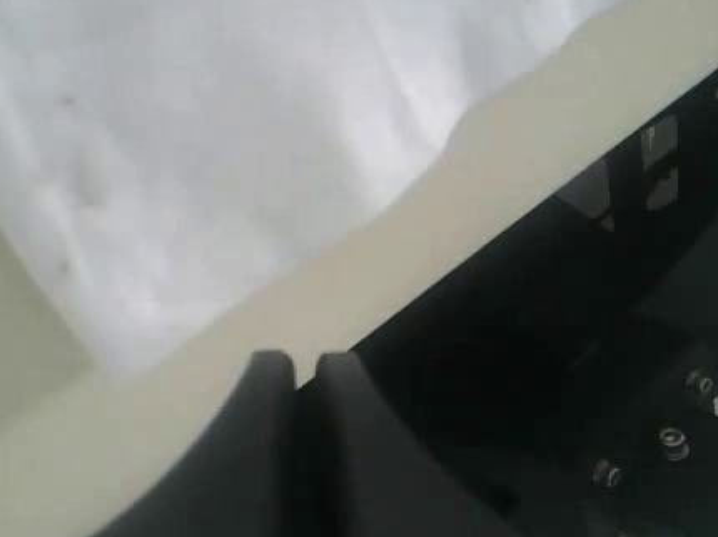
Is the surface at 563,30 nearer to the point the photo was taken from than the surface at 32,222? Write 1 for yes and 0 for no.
0
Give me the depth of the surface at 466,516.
Roughly 3.1 inches
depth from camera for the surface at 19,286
Roughly 7.0 inches
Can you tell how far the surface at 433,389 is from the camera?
Roughly 10.6 inches
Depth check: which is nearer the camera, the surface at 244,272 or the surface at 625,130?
The surface at 244,272
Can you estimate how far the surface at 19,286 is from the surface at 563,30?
Roughly 6.9 inches
